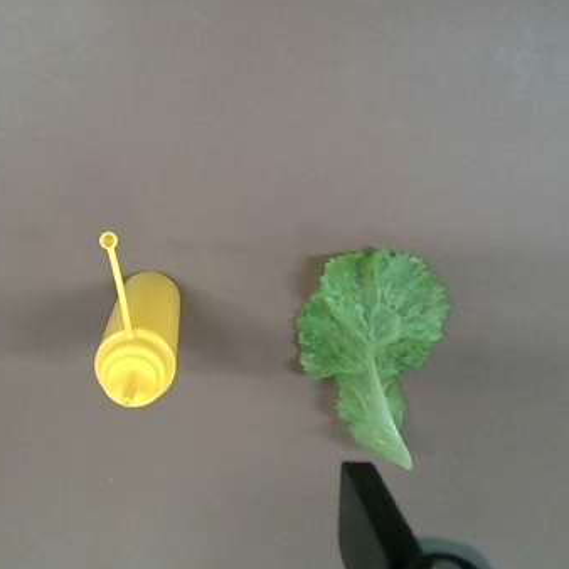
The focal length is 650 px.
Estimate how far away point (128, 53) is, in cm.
47.9
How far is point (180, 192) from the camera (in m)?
0.501
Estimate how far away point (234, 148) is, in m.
0.494
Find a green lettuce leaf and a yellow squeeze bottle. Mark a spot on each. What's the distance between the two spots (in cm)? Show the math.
Green lettuce leaf: pixel (371, 324), depth ≈ 50.4 cm
Yellow squeeze bottle: pixel (138, 345), depth ≈ 37.5 cm
Difference in the image plane ≈ 16.8 cm
Depth difference = 50.4 - 37.5 = 12.9 cm
Total distance = √(difference in the image plane² + depth difference²) = √(16.8² + 12.9²) = 21.2 cm
